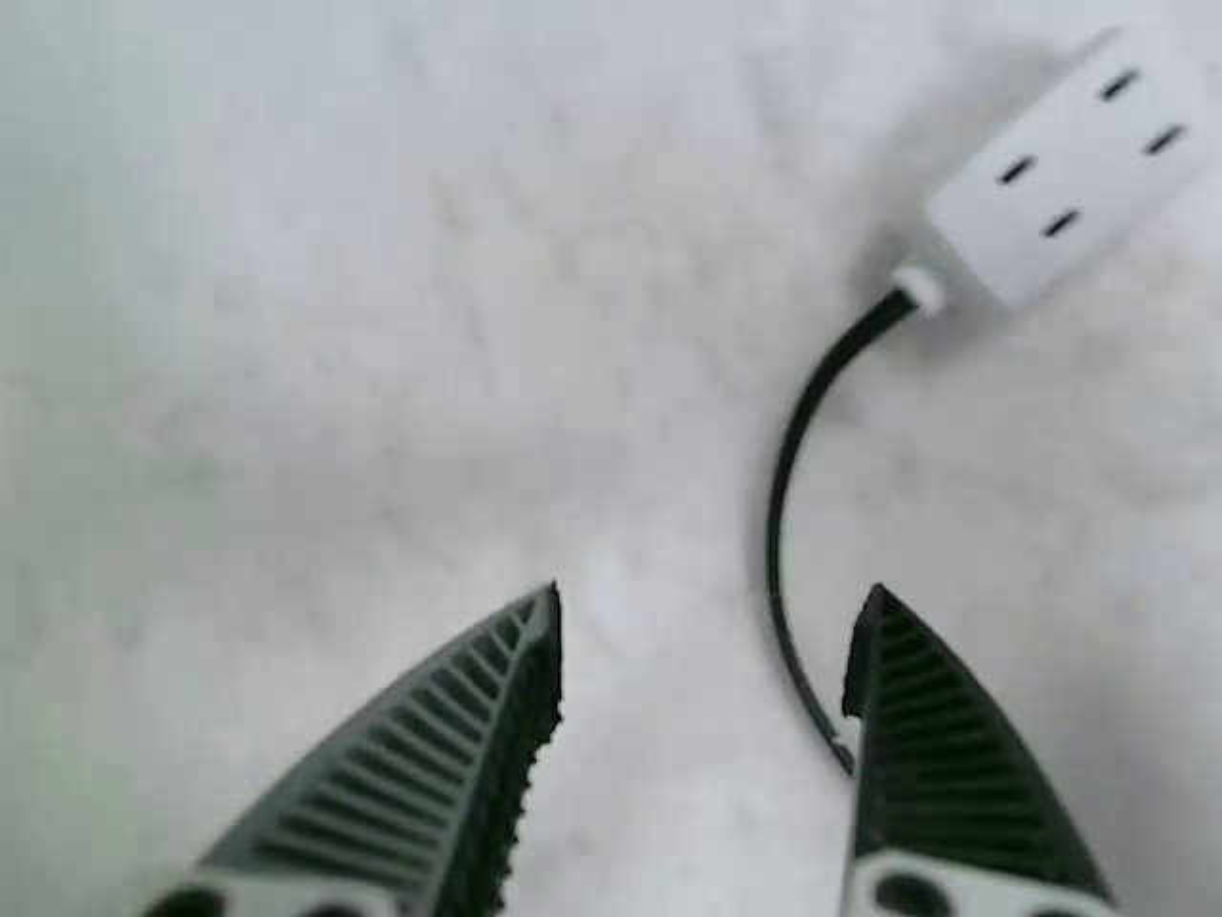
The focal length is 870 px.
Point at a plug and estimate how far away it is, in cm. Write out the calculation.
Location: (1110, 142)
Edges: (1001, 131), (1106, 244)
Apparent span = √((1106 - 1001)² + (244 - 131)²) = 154 px
True span ≈ 2.6 cm
Depth = focal length · true span / apparent span = 870 · 2.6 / 154 = 14.7 cm
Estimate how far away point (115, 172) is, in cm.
16.0
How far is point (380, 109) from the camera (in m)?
0.153
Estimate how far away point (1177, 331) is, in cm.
15.2
